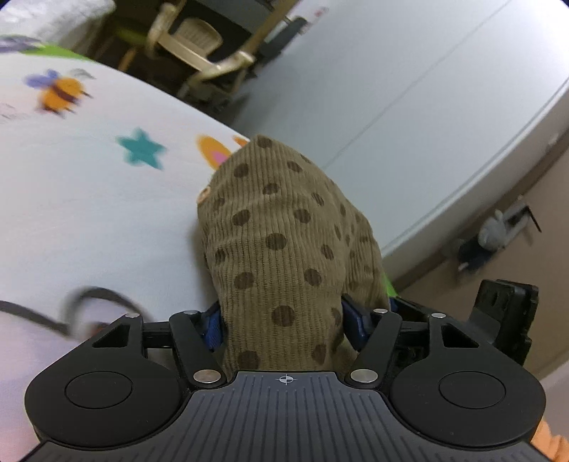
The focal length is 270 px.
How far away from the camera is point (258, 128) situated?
1.250m

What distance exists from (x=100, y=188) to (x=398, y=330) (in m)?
0.193

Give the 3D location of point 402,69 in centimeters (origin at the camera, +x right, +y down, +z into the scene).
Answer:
(42.2, -59.1, 74.6)

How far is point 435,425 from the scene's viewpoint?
0.039 meters

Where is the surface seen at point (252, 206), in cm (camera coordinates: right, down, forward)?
(-1.6, -1.3, 13.1)

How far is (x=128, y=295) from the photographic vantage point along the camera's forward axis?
0.421 feet

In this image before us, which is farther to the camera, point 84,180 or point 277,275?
point 84,180

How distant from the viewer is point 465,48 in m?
0.570

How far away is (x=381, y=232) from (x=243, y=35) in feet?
3.080

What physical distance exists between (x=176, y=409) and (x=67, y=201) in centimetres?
15.1

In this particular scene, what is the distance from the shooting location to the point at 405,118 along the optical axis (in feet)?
2.426

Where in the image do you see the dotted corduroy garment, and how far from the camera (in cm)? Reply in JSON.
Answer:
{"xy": [281, 245], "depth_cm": 12.2}

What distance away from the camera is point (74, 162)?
14.0cm

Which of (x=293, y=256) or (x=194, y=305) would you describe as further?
(x=194, y=305)

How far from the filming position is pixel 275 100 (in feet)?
3.912

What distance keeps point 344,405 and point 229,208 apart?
10.4 centimetres

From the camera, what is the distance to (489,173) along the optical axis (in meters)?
0.574
